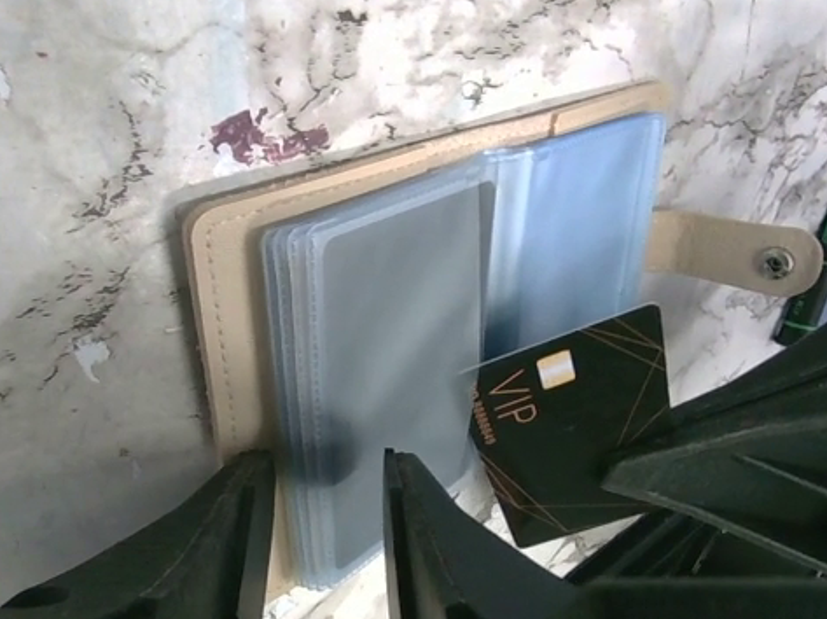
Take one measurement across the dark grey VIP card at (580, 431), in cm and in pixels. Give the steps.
Physical size ~ 5.3 cm
Edge pixels: (485, 465), (668, 401)
Size in the image = sqrt((668 - 485)**2 + (465 - 401)**2) = 194 px
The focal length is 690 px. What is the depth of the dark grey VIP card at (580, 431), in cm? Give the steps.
Distance from the camera = focal length * physical size / size in the image = 690 * 5.3 / 194 = 18.9 cm
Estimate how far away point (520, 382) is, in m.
0.177
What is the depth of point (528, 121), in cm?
16.8
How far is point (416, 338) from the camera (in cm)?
15.4
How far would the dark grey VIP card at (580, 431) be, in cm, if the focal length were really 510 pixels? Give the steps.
Distance from the camera = focal length * physical size / size in the image = 510 * 5.3 / 194 = 13.9 cm
